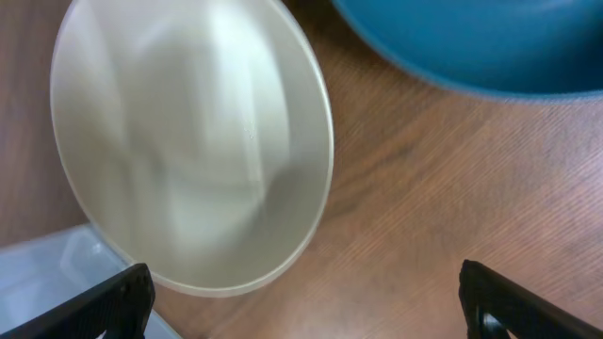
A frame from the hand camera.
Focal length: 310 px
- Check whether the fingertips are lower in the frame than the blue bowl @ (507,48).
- Yes.
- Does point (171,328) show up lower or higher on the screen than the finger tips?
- In the image, point (171,328) appears lower than the finger tips.
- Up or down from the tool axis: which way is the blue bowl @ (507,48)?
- You'd move up.
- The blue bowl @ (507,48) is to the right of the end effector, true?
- yes
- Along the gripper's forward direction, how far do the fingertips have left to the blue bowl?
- Roughly 3.7 in ahead of the tips.
